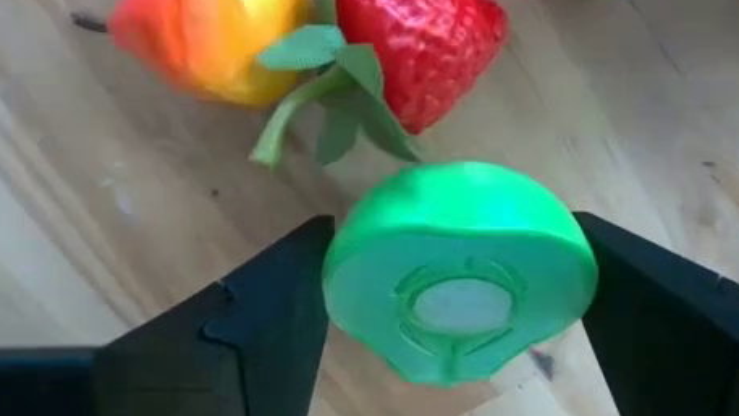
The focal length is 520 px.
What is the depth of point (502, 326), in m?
0.095
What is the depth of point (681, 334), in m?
0.068
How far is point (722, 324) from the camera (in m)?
0.061
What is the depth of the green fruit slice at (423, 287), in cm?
9.3
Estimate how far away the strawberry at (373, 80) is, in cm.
8.4
